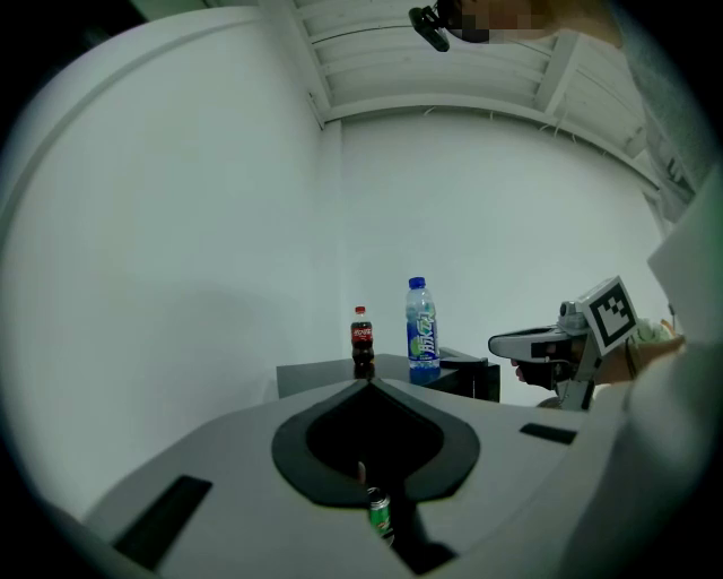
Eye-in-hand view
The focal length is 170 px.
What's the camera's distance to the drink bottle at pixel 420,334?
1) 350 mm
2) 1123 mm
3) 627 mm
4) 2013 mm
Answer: 1
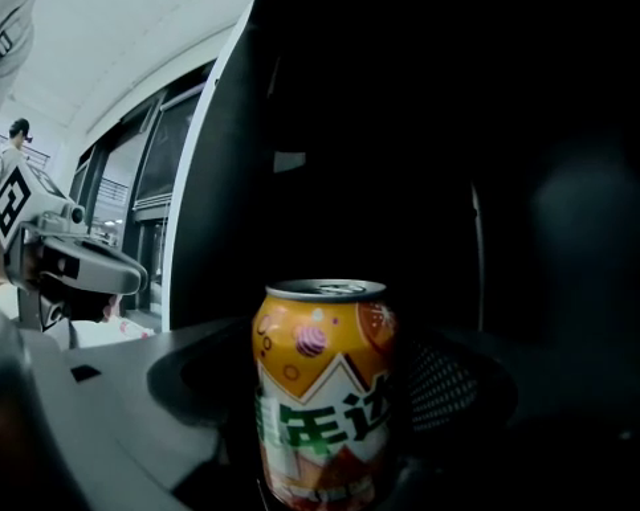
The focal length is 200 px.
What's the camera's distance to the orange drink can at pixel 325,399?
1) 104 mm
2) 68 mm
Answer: 2
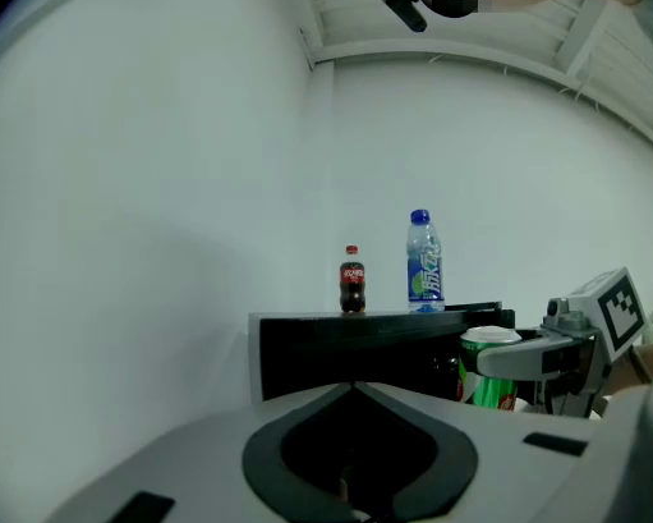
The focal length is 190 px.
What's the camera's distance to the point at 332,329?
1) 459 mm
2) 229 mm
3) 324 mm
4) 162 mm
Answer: 4
